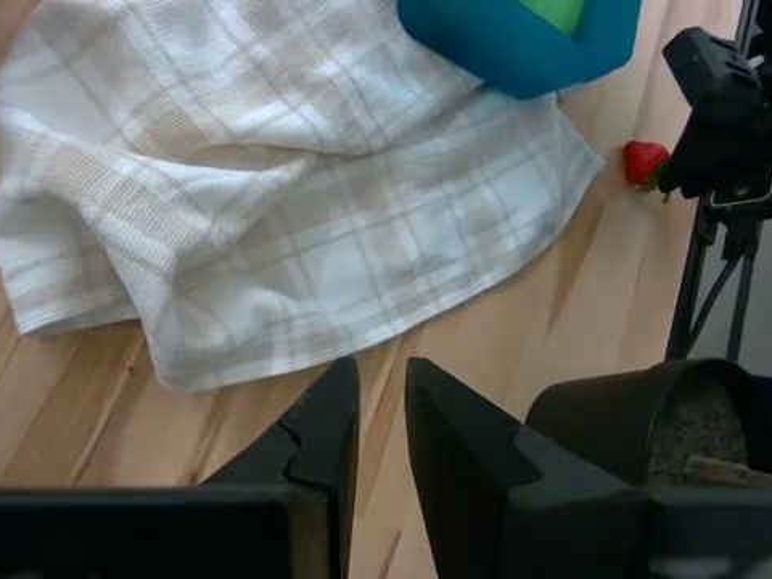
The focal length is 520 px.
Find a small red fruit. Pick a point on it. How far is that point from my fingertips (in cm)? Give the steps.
Where the fingertips would meet: at (391, 384), depth ≈ 11.0 cm
Small red fruit: at (645, 155), depth ≈ 39.4 cm
Forward = object depth − fingertip depth = 39.4 − 11.0 = 28.4 cm
Right of the fingertips ≈ 22.1 cm
Down from the fingertips ≈ -12.5 cm
Straight-line distance = √(forward² + right² + down²) = √(28.4² + 22.1² + (-12.5)²) = 38.1 cm
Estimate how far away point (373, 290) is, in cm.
29.9
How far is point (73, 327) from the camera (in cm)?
22.6
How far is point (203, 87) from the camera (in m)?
0.24
